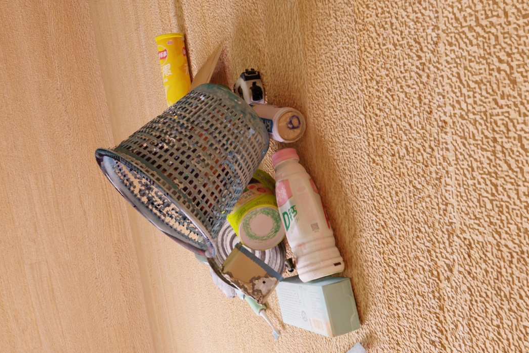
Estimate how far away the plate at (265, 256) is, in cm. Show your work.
Edges: (215, 243), (285, 269)
True span: about 14.3 cm
Span in pixels = sqrt((285 - 215)^2 + (269 - 243)^2) = 75 px
Focal length: about 470 px
Distance = focal length * true span / span in pixels = 470 * 14.3 / 75 = 89.6 cm
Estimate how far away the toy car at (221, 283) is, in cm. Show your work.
Edges: (209, 270), (236, 295)
True span: about 9.4 cm
Span in pixels = sqrt((236 - 209)^2 + (295 - 270)^2) = 37 px
Distance = focal length * true span / span in pixels = 470 * 9.4 / 37 = 119.4 cm
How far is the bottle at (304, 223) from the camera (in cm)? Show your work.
Edges: (283, 148), (323, 276)
True span: about 20.0 cm
Span in pixels = sqrt((323 - 283)^2 + (276 - 148)^2) = 134 px
Distance = focal length * true span / span in pixels = 470 * 20.0 / 134 = 70.1 cm
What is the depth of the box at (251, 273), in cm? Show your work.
Edges: (227, 256), (272, 291)
True span: about 9.7 cm
Span in pixels = sqrt((272 - 227)^2 + (291 - 256)^2) = 57 px
Distance = focal length * true span / span in pixels = 470 * 9.7 / 57 = 80.0 cm
